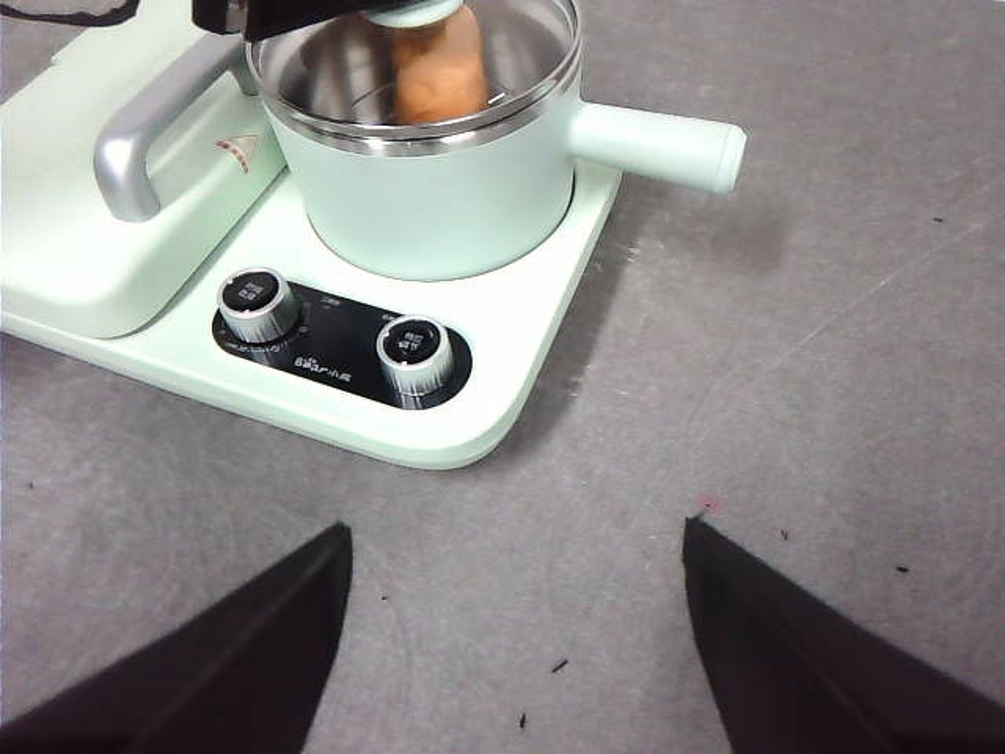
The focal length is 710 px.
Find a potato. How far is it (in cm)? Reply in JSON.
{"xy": [437, 71], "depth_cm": 33.5}
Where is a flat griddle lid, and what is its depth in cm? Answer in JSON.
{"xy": [63, 206], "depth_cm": 35.7}
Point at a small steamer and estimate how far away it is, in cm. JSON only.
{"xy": [448, 179], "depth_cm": 31.6}
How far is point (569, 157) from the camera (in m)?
0.354
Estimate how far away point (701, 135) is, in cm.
32.6
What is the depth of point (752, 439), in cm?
37.1
